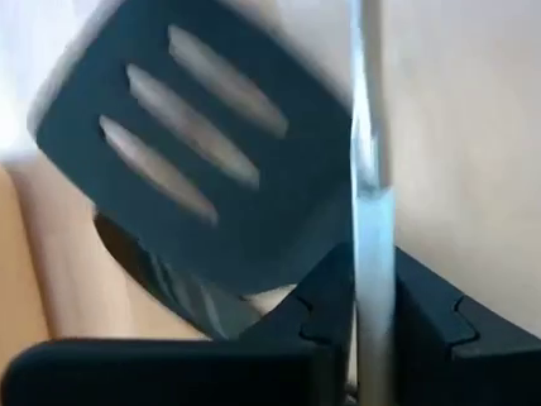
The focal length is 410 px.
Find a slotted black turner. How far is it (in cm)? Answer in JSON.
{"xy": [250, 252], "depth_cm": 13.3}
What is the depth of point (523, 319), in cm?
11.6
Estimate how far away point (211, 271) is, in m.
0.137
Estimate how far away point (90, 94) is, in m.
0.138
